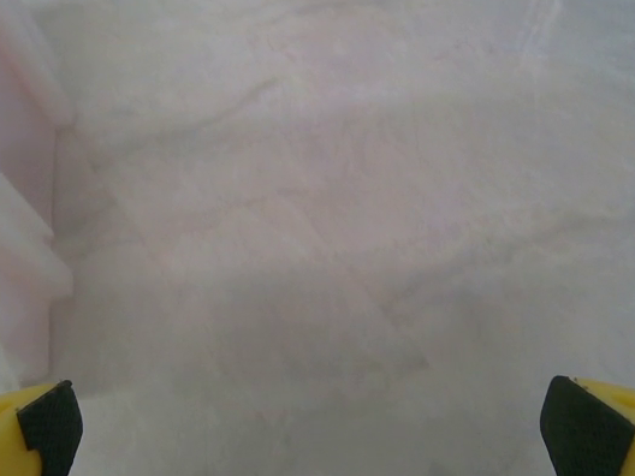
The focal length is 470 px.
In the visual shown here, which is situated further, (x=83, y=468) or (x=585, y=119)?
(x=585, y=119)

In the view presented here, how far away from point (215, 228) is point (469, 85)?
0.138 m

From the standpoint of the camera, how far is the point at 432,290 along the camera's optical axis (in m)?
0.171

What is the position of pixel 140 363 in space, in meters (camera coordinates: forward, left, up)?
(0.158, 0.060, -0.042)

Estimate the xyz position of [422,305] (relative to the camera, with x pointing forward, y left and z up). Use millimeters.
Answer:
(168, -37, -24)

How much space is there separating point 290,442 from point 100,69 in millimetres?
204

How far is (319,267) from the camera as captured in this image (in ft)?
0.577

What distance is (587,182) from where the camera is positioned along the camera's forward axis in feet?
0.639

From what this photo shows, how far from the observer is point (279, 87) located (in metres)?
0.227

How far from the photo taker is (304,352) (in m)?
0.159

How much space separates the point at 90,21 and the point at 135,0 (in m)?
0.028

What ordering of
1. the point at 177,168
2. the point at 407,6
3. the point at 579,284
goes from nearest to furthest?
the point at 579,284
the point at 177,168
the point at 407,6

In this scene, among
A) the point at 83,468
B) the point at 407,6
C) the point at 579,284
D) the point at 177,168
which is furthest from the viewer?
the point at 407,6

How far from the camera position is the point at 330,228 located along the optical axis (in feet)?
0.606

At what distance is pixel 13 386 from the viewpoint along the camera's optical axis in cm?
11.7

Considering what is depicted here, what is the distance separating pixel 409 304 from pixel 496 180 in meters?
0.068

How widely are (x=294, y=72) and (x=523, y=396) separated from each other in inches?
6.82

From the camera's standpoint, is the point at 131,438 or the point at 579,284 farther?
the point at 579,284

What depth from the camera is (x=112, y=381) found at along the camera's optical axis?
0.508ft

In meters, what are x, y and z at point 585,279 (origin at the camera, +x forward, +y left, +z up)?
(0.172, -0.096, -0.015)

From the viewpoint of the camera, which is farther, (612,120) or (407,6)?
(407,6)

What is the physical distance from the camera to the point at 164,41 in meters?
0.248

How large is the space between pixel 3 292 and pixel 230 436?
8.0cm
